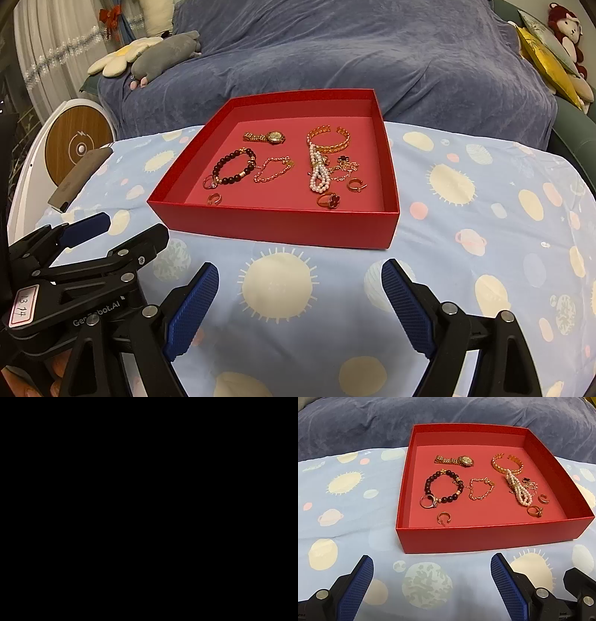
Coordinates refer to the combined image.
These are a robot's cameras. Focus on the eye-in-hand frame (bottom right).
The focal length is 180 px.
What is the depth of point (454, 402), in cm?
63.8
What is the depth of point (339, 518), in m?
0.229
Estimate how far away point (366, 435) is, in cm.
70.6
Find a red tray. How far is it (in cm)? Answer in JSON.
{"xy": [489, 539], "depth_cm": 17.6}
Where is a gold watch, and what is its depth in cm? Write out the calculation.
Position in the image: (455, 460)
Edge pixels: (435, 457), (473, 462)
Apparent size = √((473 − 435)² + (462 − 457)²) = 38 px
Real size ≈ 6.6 cm
Distance from the camera = focal length × real size / apparent size = 180 × 6.6 / 38 = 31.3 cm
